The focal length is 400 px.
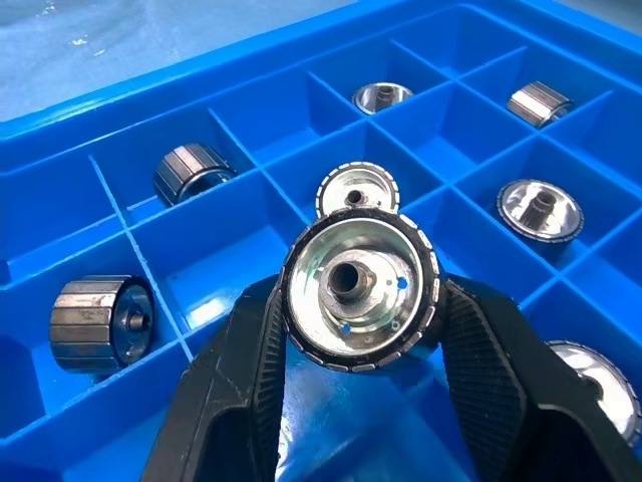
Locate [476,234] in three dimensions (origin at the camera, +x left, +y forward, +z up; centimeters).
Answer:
(-6.1, 14.9, 0.2)

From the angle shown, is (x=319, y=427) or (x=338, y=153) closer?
(x=319, y=427)

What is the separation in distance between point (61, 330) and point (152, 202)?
76mm

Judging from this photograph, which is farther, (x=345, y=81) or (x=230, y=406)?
(x=345, y=81)

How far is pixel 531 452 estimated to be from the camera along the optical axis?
0.197ft

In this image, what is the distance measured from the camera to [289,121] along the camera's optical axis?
0.20 metres

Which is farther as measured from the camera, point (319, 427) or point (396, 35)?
point (396, 35)

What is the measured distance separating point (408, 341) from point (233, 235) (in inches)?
4.10

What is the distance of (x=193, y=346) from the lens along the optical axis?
0.12 metres

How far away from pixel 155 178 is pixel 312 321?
0.11 metres

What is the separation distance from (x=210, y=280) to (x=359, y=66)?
13.0 cm

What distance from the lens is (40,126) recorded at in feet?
0.47

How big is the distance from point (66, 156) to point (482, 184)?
0.534 ft

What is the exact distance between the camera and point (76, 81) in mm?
273

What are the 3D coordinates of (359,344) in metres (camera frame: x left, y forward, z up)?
(-0.010, 0.086, -0.023)

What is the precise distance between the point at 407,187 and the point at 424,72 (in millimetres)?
71

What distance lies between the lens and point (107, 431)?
0.403 feet

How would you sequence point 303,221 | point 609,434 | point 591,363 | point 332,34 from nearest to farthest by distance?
point 609,434 < point 591,363 < point 303,221 < point 332,34

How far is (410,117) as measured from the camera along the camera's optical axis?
0.18 meters

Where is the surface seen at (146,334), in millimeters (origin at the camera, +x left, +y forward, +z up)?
(60, 141, -34)

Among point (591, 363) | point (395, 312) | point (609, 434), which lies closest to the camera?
point (609, 434)

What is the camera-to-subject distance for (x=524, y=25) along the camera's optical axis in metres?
0.20

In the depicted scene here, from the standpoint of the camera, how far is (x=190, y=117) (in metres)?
0.17
